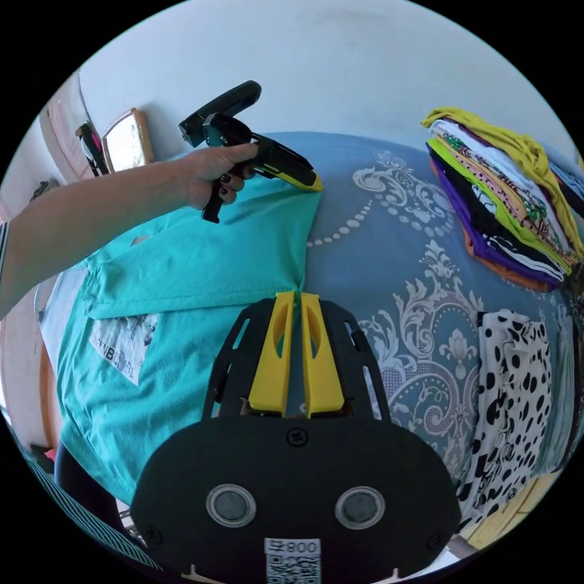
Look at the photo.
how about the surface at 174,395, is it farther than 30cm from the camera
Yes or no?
no
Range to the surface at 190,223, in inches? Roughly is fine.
Estimated at 14in.
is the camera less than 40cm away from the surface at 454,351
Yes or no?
yes
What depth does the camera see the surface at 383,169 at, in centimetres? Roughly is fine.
Estimated at 40cm.
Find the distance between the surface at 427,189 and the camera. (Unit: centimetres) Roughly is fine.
The camera is 36cm from the surface at 427,189.
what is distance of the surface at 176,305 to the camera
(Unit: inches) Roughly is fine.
It's about 11in away.
